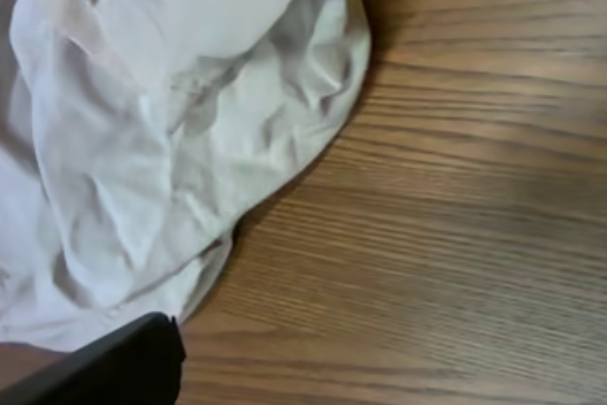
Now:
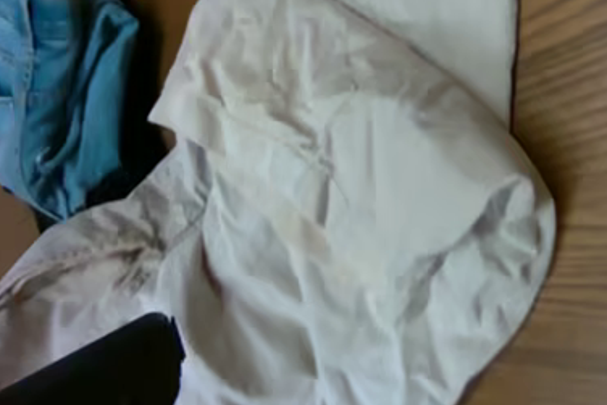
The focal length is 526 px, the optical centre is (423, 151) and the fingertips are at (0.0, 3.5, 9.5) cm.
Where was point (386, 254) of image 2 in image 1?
[167, 49]
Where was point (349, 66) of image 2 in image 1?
out of view
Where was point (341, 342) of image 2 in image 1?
[98, 142]
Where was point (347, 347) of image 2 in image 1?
[105, 149]
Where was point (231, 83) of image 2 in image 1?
out of view
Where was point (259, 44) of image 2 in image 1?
out of view
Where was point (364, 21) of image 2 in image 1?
out of view
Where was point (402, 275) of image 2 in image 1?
[181, 72]
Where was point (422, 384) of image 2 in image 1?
[188, 203]
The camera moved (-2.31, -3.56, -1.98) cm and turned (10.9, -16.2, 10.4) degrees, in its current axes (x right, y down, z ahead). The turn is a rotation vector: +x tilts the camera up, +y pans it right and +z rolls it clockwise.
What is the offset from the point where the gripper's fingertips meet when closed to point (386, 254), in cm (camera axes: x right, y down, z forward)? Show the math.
Match in image 1: (167, 49)
Lens distortion: small
Without the rotation = (167, 49) rotated by (-10.9, 16.2, -10.4) degrees = (330, 185)
Parallax in y = 185 - 254 = -69 px
Pixels from centre = 185 - 151 = 34 px
Depth = (focal length × move down - pixels from centre × move ahead) / parallax = (526 × (-3.56) - 34 × (-1.98)) / (-69) = (-1872.56 - (-67.32)) / (-69) = -1805.24 / (-69) = 26.2 cm
Right of the camera = (x - centre x) × depth / focal length = (386 - 423) × 26.2 / 526 = -1.8 cm
Down from the camera = (y - centre y) × depth / focal length = (254 - 151) × 26.2 / 526 = 5.1 cm
Offset = (right, down, depth) - fingertips = (-1.8, 5.1, 26.2) - (0.0, 3.5, 9.5) = (-1.8, 1.6, 16.7) cm
Between the fingers? no
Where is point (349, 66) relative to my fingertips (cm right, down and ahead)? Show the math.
Match in image 1: out of view, so can't triangulate
Depth ≈ 27.7 cm
Right of the camera = (x - centre x) × depth / focal length = (349 - 423) × 27.7 / 526 = -3.9 cm
Down from the camera = (y - centre y) × depth / focal length = (66 - 151) × 27.7 / 526 = -4.5 cm
Offset = (right, down, depth) - fingertips = (-3.9, -4.5, 27.7) - (0.0, 3.5, 9.5) = (-3.9, -8.0, 18.2) cm
Between the fingers? no
